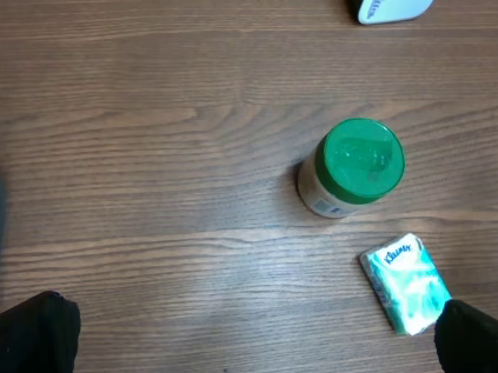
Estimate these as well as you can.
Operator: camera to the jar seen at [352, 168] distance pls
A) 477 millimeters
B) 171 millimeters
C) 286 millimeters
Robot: C
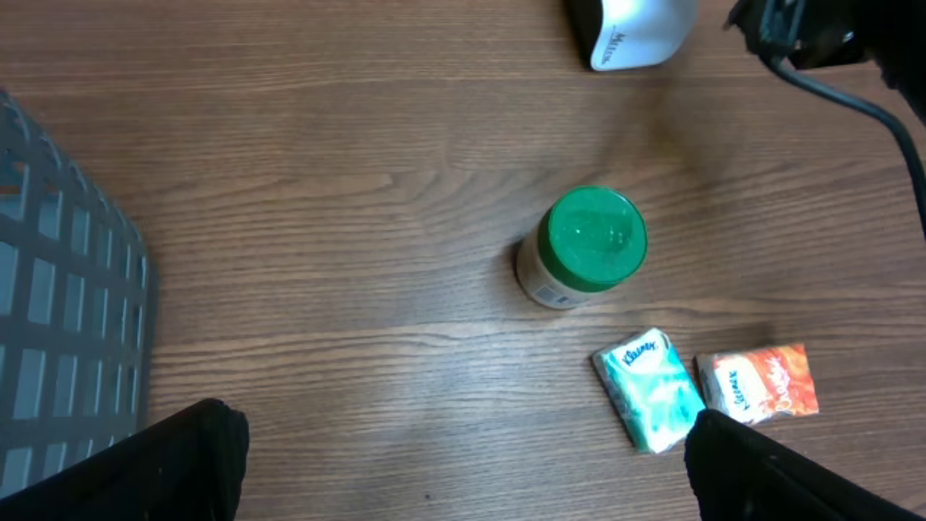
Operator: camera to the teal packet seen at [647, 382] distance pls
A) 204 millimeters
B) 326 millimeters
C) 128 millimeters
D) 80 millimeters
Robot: B
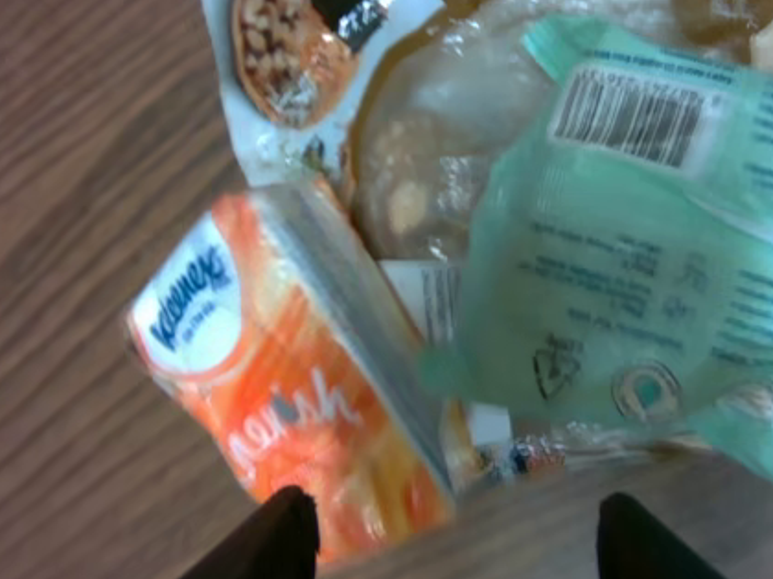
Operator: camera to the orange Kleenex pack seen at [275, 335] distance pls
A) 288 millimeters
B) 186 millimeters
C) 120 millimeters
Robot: C
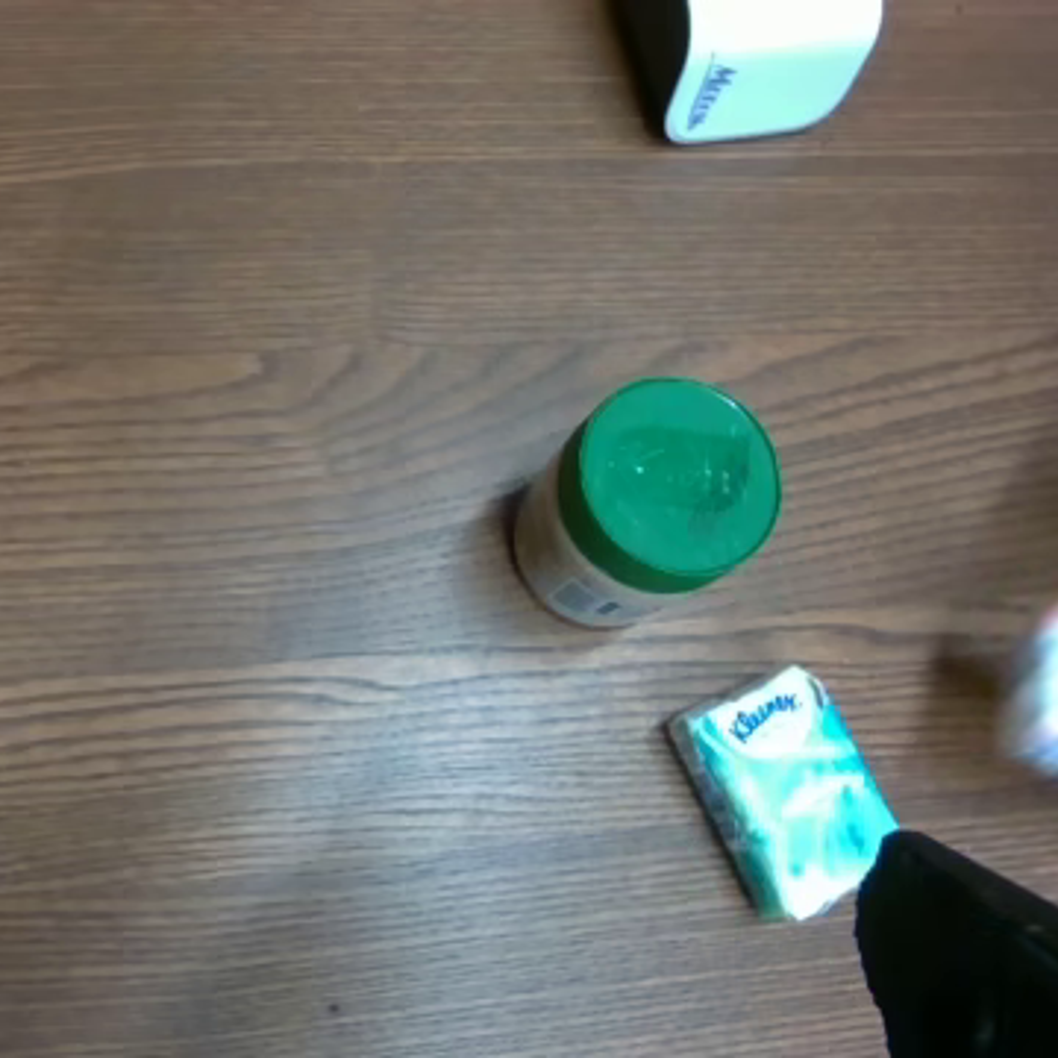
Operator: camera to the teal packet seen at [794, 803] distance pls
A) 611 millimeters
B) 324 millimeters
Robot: B
